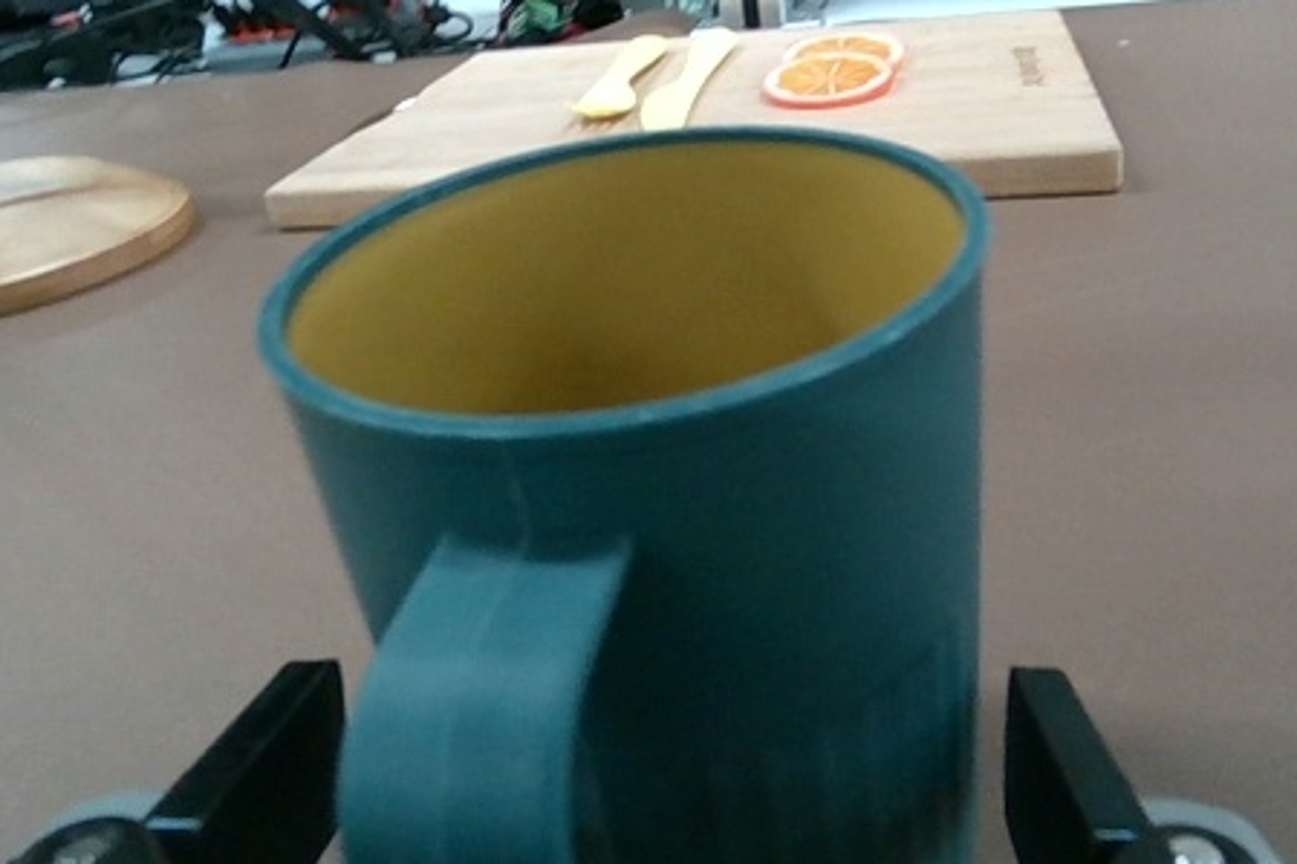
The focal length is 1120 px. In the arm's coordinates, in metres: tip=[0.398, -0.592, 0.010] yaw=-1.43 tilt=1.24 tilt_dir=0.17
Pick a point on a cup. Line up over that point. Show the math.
Cup: at (688, 498)
Where the gripper would land: (690, 813)
Gap right in the picture ~ 0.012 m
Gap up in the picture ~ -0.041 m, after correcting for the viewing angle (in raw pixels, the point is above the landing spot)
Picture right, in the arm's axes = (cos(yaw), sin(yaw)) = (cos(-1.43), sin(-1.43)) = (0.140, -0.990)
Picture up, in the arm's axes = (-sin(yaw), cos(yaw)) = (0.990, 0.140)
Move = gap right * picture right + gap up * picture up = 0.012 * (0.140, -0.990) + (-0.041) * (0.990, 0.140) = (-0.039, -0.018) m
Target = tip + move = (0.398, -0.592) + (-0.039, -0.018) = (0.359, -0.610) m
Distance to move = sqrt((-0.039)**2 + (-0.018)**2) = 0.043 m
Lined up before moving (within 0.02 m)? 0.043 >= 0.02, so no
